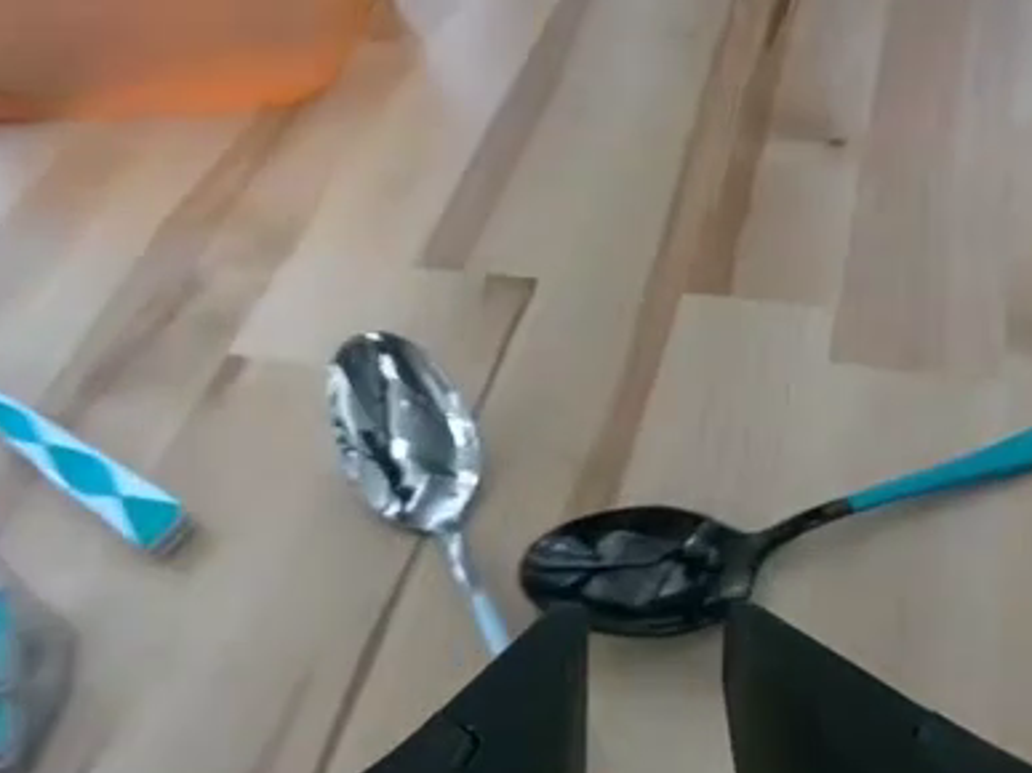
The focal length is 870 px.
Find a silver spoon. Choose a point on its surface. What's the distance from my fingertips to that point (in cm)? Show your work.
Where the fingertips would meet: at (658, 638), depth ≈ 11.0 cm
Silver spoon: at (406, 441), depth ≈ 21.1 cm
Forward = object depth - fingertip depth = 21.1 - 11.0 = 10.1 cm
Right of the fingertips ≈ -5.2 cm
Down from the fingertips ≈ -3.0 cm
Distance = √(forward² + right² + down²) = √(10.1² + (-5.2)² + (-3.0)²) = 11.7 cm
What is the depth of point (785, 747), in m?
0.082
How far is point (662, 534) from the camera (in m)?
0.187
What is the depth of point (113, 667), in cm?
20.7
